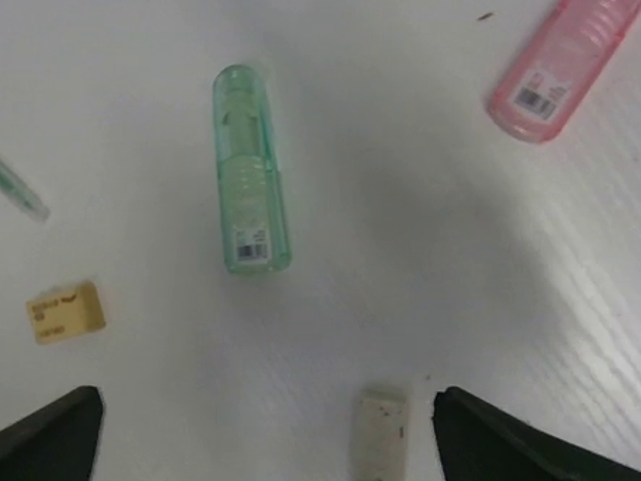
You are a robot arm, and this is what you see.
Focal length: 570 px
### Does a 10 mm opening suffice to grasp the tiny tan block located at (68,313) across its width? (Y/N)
N

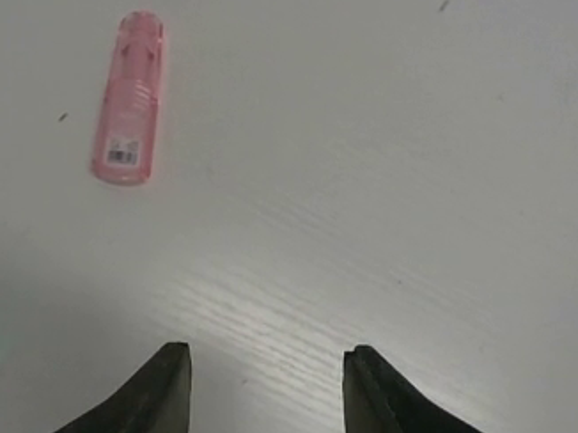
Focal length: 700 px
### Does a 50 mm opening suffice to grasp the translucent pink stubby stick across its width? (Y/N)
Y

